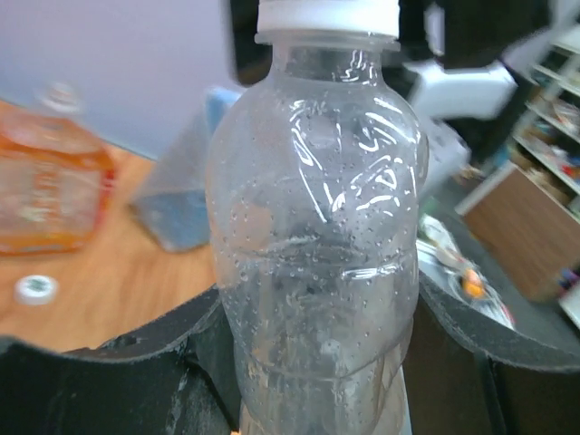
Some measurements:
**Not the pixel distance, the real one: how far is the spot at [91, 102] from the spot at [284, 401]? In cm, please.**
The distance is about 74.4 cm.

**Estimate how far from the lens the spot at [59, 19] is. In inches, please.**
It's 25.3 in away.

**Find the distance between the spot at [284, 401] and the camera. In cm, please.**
9.9 cm.

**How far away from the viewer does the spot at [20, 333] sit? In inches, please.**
Close to 14.9 in.

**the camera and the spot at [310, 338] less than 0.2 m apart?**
yes

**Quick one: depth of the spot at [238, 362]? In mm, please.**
That's 103 mm.

